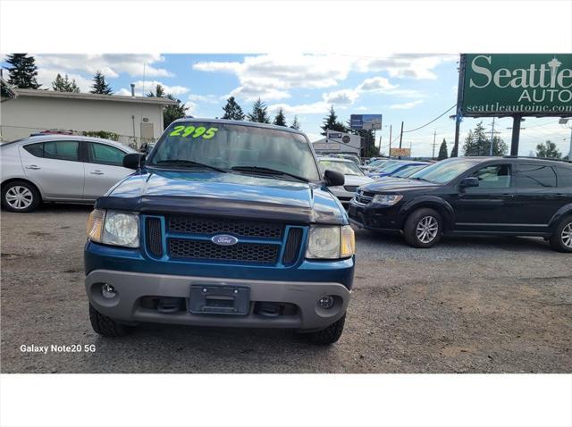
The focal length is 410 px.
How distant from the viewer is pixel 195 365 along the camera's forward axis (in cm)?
281

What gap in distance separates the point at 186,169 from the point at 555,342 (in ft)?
11.6

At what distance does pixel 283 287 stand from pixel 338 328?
2.43 ft

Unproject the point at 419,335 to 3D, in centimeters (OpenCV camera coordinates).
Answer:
(115, 105, 354)

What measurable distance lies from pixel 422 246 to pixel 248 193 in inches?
188

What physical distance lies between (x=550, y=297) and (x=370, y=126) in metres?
67.8

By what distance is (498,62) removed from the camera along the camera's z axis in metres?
22.8

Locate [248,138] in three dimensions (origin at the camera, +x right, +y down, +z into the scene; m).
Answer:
(-0.37, -0.74, 4.07)

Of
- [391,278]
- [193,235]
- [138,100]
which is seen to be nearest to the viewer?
[193,235]

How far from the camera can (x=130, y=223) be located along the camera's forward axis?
2637 mm

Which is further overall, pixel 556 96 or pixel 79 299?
pixel 556 96

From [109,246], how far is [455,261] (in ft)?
17.0

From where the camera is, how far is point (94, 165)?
833 centimetres

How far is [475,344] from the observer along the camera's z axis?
343cm

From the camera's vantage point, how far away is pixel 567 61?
2255 centimetres

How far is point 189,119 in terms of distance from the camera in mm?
4332

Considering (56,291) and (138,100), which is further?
(138,100)

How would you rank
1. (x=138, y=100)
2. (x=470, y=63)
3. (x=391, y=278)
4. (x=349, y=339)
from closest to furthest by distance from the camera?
(x=349, y=339) < (x=391, y=278) < (x=470, y=63) < (x=138, y=100)

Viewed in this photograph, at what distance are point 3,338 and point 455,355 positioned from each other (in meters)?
3.46

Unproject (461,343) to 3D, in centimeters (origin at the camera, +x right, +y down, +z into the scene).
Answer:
(147, 109, 343)

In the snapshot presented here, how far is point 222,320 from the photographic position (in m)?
2.55

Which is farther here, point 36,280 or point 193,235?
point 36,280

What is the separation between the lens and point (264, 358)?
9.67ft
